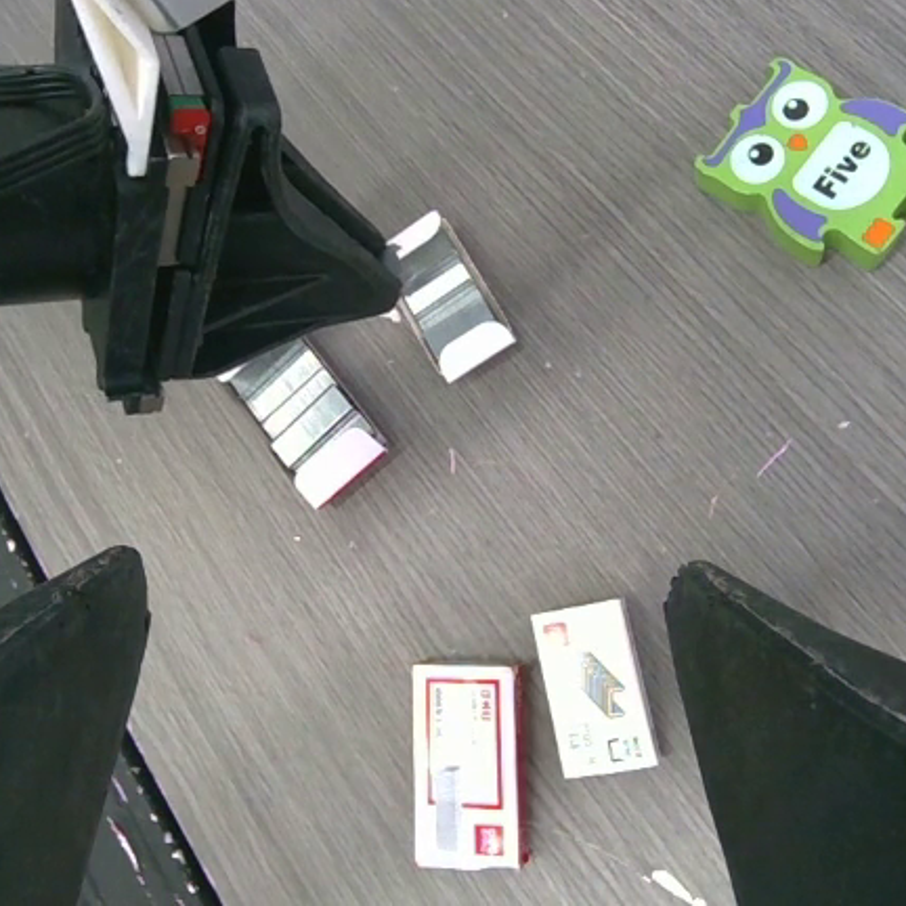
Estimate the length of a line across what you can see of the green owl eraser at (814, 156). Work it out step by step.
Real size ≈ 6.6 cm
Edges: (746, 107), (905, 223)
Apparent size = √((905 − 746)² + (223 − 107)²) = 197 px
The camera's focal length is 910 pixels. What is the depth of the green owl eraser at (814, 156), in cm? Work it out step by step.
Distance from the camera = focal length × real size ÷ apparent size = 910 × 6.6 ÷ 197 = 30.5 cm
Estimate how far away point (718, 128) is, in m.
0.33
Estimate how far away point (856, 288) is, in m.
0.31
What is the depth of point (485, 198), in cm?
35.4
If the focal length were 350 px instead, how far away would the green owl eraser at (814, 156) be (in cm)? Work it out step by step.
Distance from the camera = focal length × real size ÷ apparent size = 350 × 6.6 ÷ 197 = 11.7 cm
